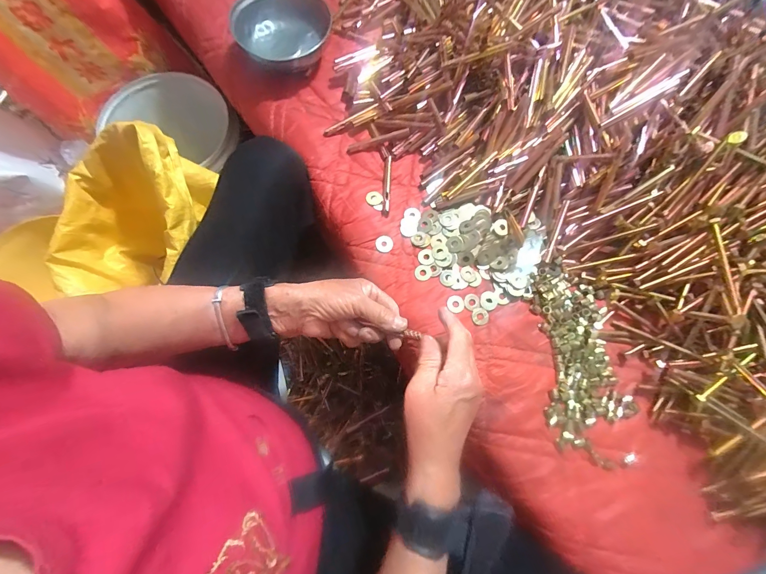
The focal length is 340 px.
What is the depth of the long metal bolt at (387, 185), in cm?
47.5
